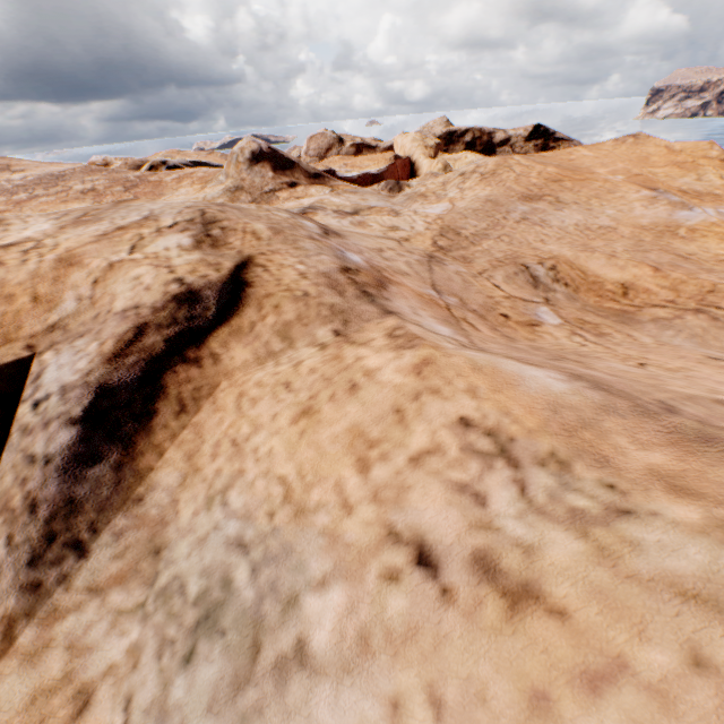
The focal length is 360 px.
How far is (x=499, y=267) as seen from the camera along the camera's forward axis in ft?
25.1

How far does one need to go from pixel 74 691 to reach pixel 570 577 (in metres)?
3.49

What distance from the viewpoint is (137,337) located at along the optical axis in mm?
4062

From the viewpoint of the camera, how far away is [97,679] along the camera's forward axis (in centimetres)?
267

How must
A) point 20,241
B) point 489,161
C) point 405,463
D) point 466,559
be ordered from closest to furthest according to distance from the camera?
point 466,559
point 405,463
point 20,241
point 489,161

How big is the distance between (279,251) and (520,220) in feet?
23.6

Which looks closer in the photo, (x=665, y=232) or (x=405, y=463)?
(x=405, y=463)

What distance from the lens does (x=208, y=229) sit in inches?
227

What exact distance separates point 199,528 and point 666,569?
10.3 feet

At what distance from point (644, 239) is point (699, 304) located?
3.23 metres

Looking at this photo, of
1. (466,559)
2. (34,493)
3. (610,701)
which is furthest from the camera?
(34,493)

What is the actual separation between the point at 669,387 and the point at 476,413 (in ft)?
5.74

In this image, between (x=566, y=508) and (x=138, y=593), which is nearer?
(x=566, y=508)

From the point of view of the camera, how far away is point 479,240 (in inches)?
348

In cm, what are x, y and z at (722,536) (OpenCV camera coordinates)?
(166, 81, 167)

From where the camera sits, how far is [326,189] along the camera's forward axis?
747 inches

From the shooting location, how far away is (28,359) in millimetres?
4082

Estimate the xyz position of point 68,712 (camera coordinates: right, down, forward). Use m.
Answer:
(-2.07, 2.47, 2.55)

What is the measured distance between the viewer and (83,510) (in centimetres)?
325

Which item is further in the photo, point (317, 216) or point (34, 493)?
point (317, 216)

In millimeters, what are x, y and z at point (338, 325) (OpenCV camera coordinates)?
(-280, -444, 4375)

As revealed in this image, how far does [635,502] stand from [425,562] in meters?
1.19

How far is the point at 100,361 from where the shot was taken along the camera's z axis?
12.9ft
